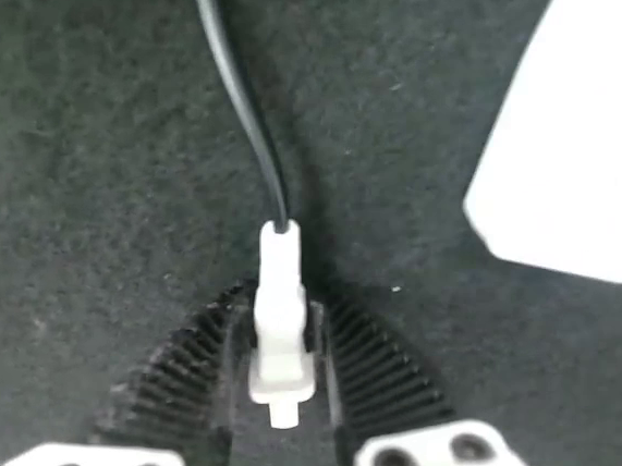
(1) Find the distance between the white socket block at 575,158 and the camera.
Solution: 8.2 cm
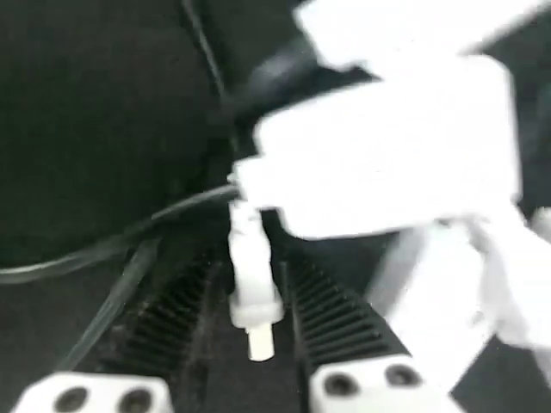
(2) Find the distance between the white plug at 250,297 and the camera.
Solution: 11.0 cm
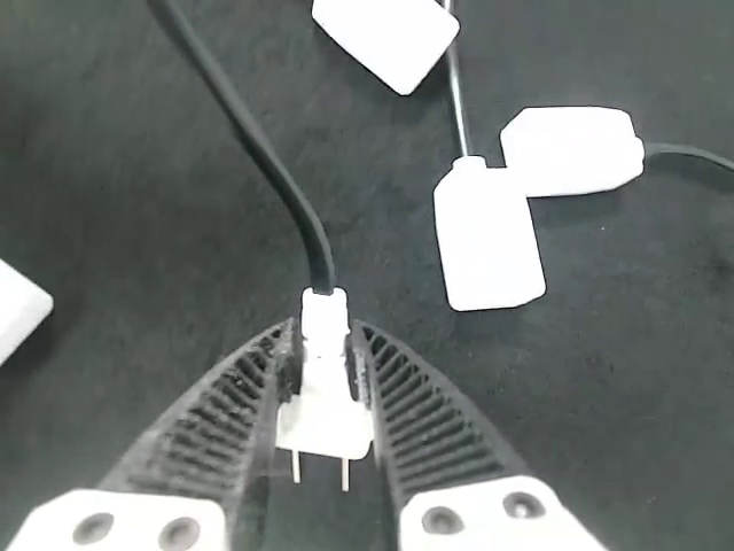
(3) Find the distance between the white two-prong plug at 323,416 and the camera.
Solution: 11.8 cm
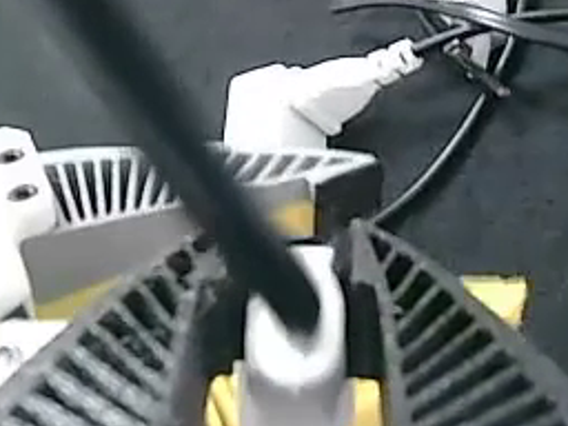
(4) Find the distance between point 293,296 and the camera.
Solution: 11.5 cm
